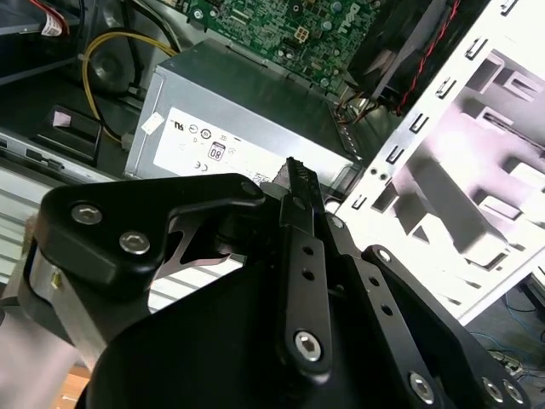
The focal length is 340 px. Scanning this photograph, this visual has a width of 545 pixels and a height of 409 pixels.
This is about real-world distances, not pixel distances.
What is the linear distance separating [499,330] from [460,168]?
1744mm

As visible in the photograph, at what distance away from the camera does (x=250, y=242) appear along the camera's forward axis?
0.115 metres

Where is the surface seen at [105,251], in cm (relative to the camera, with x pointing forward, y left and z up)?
(7.1, 3.5, -1.1)

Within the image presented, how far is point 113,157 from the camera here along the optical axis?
0.829 ft

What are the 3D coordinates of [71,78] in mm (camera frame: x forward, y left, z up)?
(322, 192, 118)

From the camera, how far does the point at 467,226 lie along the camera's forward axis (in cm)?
27.7

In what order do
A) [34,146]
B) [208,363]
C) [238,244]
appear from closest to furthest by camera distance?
[208,363] < [238,244] < [34,146]

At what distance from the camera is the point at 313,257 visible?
0.094m

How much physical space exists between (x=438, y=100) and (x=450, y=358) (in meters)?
0.140

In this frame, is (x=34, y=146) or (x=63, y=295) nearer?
(x=63, y=295)

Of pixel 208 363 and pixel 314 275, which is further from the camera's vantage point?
pixel 314 275

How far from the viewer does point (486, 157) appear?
1.214ft

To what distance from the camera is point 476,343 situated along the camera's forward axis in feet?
0.299

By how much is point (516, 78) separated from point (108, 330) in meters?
0.378

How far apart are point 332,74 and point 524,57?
184mm

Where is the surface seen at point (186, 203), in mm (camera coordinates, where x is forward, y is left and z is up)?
(96, 24, 0)

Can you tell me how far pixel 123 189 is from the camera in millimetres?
90

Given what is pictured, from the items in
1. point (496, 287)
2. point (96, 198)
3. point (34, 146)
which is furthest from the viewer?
point (496, 287)

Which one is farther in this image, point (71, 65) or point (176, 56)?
point (71, 65)

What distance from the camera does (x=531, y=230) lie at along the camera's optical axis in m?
0.428

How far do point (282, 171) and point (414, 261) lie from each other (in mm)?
368

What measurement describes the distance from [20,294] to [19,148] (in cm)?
16.7

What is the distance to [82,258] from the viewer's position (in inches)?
2.80
